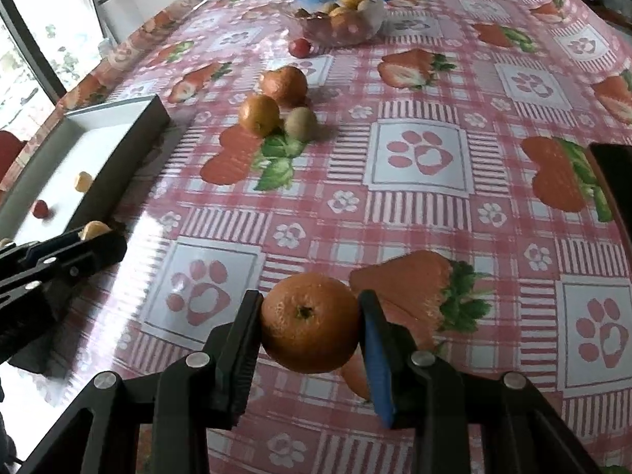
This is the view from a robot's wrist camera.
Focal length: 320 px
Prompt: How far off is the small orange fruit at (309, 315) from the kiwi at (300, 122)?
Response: It's about 16.4 centimetres.

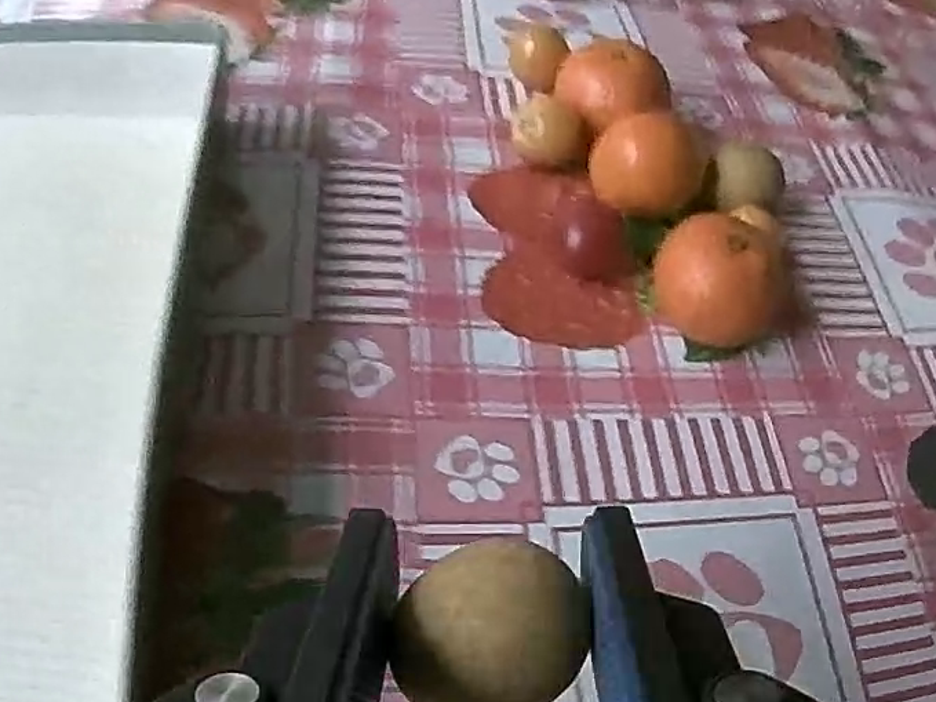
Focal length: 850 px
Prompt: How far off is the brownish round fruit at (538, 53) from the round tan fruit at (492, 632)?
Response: It's about 23.7 centimetres.

